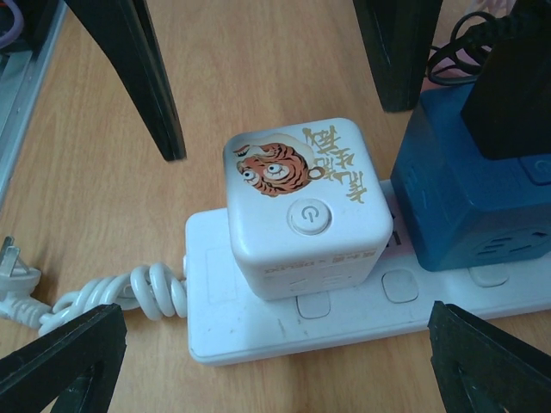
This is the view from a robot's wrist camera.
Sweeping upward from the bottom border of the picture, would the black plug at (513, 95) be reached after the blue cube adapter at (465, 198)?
yes
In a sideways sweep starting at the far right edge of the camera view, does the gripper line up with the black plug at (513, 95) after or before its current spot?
before
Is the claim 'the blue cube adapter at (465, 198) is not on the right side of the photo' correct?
no
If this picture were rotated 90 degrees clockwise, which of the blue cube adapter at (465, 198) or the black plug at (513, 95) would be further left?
the blue cube adapter
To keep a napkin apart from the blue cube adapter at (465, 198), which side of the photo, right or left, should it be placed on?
left
